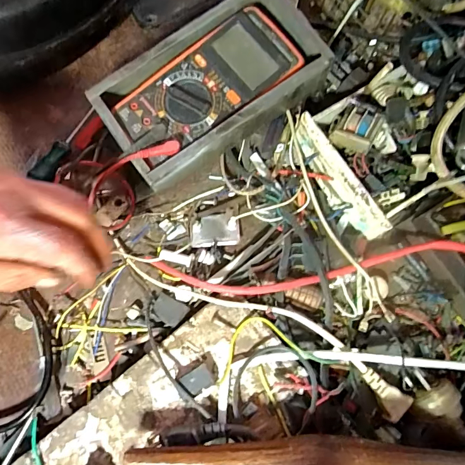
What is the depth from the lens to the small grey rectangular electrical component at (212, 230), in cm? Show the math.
Edge pixels: (190, 232), (240, 229)
True size across the view ≈ 4.8 cm
Apparent size = √((240 - 190)² + (232 - 229)²) = 50 px
Focal length ≈ 380 px
Distance = focal length · true size / apparent size = 380 · 4.8 / 50 = 36.5 cm
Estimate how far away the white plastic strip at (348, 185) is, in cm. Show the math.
Edge pixels: (297, 123), (379, 237)
True size across the view ≈ 13.2 cm
Apparent size = √((379 - 297)² + (237 - 123)²) = 140 px
Distance = focal length · true size / apparent size = 380 · 13.2 / 140 = 35.8 cm
